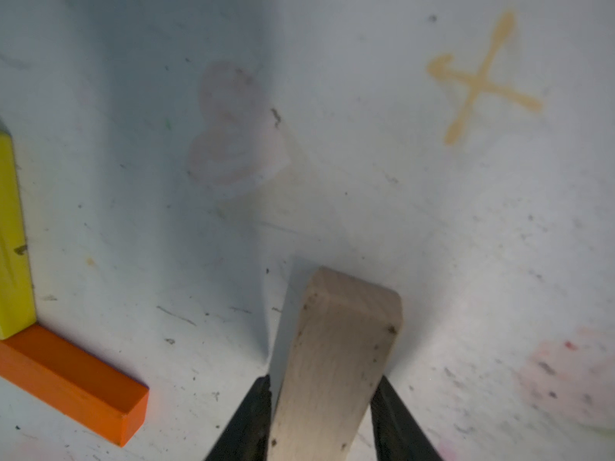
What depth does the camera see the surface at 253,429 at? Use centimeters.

6.9 centimeters

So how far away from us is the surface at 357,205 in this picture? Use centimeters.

7.6 centimeters

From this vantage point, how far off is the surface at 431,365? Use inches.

3.4 inches

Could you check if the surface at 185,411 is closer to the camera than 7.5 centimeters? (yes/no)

No

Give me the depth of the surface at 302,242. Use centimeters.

8.4 centimeters

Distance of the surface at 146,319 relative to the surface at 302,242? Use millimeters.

81 millimeters

